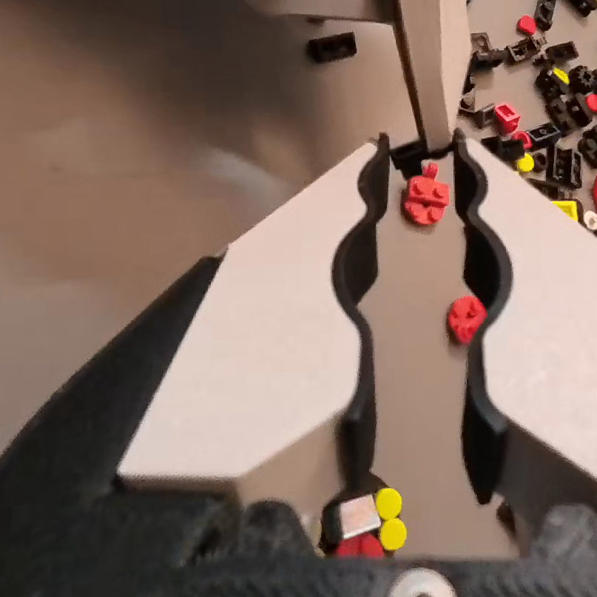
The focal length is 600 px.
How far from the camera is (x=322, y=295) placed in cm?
9.0

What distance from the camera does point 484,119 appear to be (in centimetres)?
22.0

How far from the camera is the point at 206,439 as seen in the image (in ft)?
0.25

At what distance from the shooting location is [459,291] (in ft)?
0.69

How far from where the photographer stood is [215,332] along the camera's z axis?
0.286 ft
